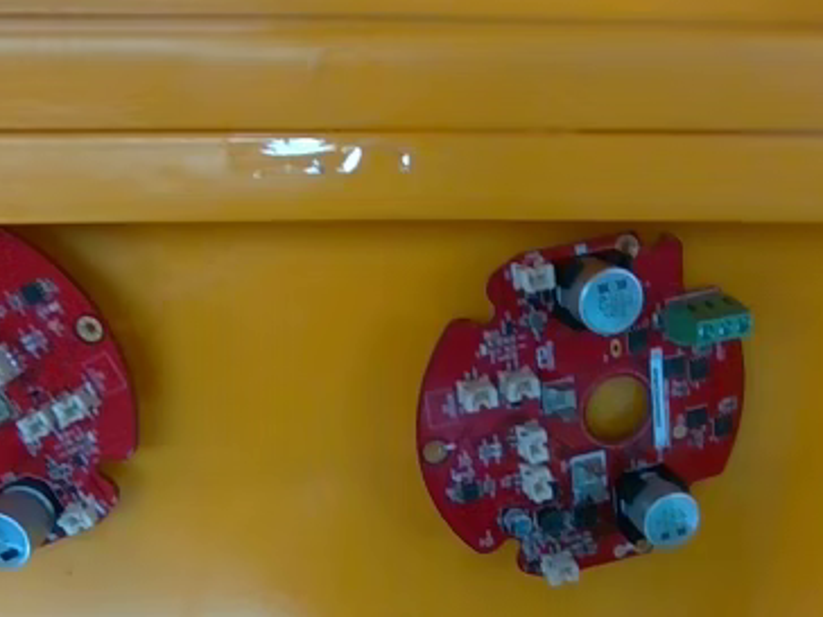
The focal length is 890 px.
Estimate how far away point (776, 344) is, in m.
0.24
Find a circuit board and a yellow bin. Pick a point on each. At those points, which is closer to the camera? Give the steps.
Circuit board: at (500, 428), depth ≈ 22.7 cm
Yellow bin: at (286, 66), depth ≈ 14.4 cm
Depths: 14.4 < 22.7
Closer: yellow bin
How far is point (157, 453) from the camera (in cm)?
23.8
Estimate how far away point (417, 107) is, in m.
0.15
